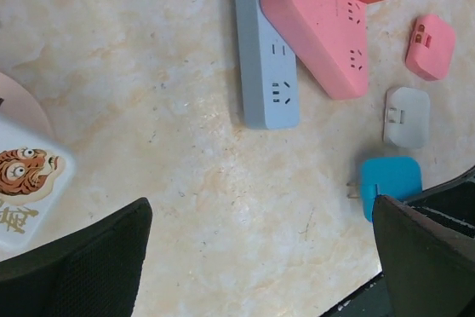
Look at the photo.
Q1. Scanning the gripper right-to-left across the camera view, does it line up with the pink charger plug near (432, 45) after or before crossing where it is now?
A1. before

Q2. In the camera's view, shifting the gripper which way, right or left, would widen the sideways gap to the pink charger plug?
A2. left

